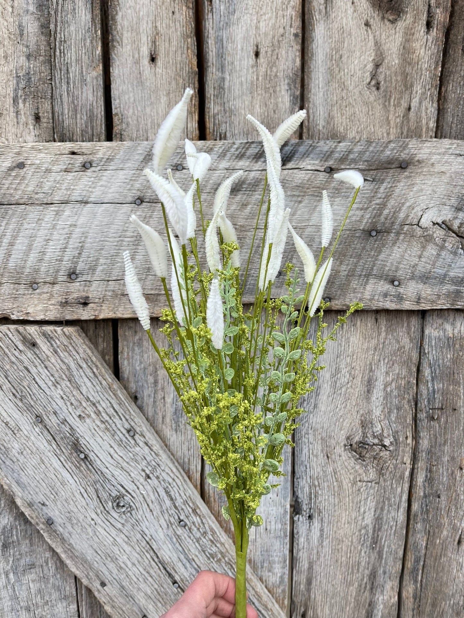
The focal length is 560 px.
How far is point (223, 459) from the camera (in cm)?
71.8
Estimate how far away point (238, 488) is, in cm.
76.0
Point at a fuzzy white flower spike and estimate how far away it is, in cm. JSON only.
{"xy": [170, 133], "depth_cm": 63.9}
